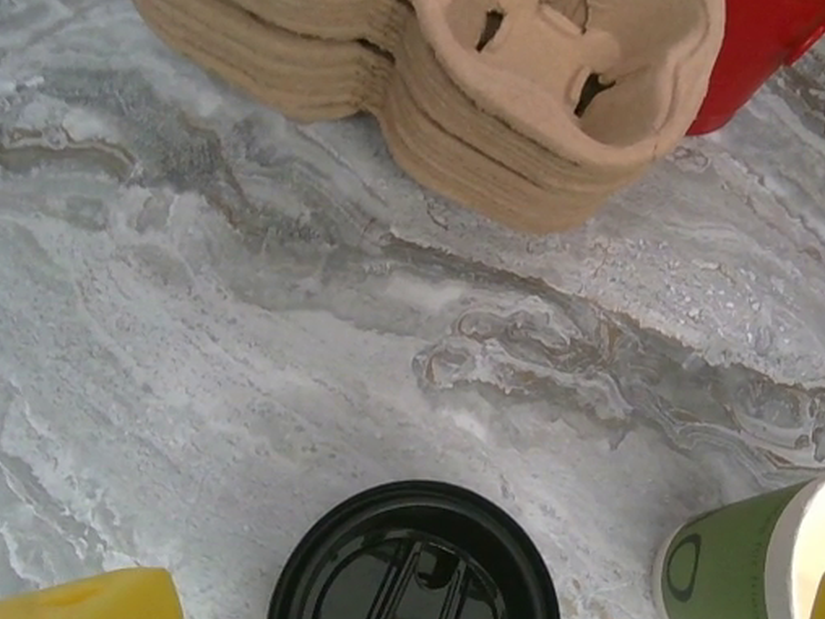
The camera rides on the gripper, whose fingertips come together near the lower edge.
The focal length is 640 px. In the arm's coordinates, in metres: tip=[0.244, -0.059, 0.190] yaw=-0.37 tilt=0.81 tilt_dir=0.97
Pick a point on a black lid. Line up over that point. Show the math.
Black lid: at (414, 616)
Going straight down, the gripper lands at: (403, 595)
Offset right in the image ~ 0.004 m
Offset up in the image ~ -0.006 m
Image right, in the arm's axes = (cos(yaw), sin(yaw)) = (cos(-0.37), sin(-0.37)) = (0.932, -0.362)
Image up, in the arm's axes = (-sin(yaw), cos(yaw)) = (0.362, 0.932)
Move = offset right * image right + offset up * image up = 0.004 * (0.932, -0.362) + (-0.006) * (0.362, 0.932) = (0.002, -0.007) m
New position = tip + move = (0.244, -0.059) + (0.002, -0.007) = (0.246, -0.066) m
Length of the move = sqrt(0.002**2 + (-0.007)**2) = 0.007 m
Already lined up (within 0.02 m)? 0.007 < 0.02, so yes
